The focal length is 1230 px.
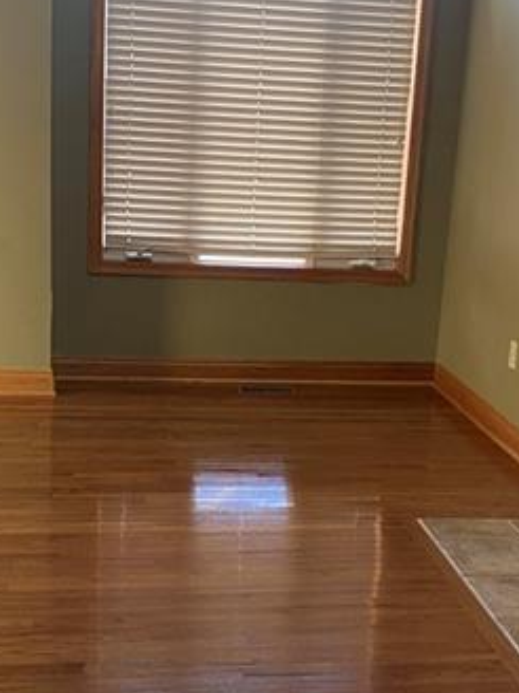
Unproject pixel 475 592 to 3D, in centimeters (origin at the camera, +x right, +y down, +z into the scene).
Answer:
(64, 72, 358)

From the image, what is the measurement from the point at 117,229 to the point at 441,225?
4.99ft

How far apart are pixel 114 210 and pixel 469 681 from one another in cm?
317

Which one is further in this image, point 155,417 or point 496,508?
point 155,417

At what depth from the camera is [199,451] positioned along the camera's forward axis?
4858 mm

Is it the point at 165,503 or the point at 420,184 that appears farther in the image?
the point at 420,184

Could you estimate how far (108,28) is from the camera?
5457 mm

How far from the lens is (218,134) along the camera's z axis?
5615 mm

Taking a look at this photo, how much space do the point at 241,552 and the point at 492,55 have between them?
104 inches

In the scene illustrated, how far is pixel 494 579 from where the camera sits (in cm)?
367

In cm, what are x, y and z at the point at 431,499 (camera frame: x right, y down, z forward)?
(62, 55, 441)

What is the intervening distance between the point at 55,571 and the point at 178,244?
2360mm

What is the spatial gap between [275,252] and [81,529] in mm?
2177

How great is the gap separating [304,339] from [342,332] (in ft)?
0.61

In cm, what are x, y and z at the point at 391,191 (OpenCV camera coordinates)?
(62, -72, 580)

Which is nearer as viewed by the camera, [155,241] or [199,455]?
[199,455]

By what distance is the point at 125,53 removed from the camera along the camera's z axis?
216 inches

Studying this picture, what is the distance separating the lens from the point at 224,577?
364 cm

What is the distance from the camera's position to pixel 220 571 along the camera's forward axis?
368cm

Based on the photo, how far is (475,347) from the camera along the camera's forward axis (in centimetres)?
545

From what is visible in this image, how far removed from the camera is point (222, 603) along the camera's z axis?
136 inches
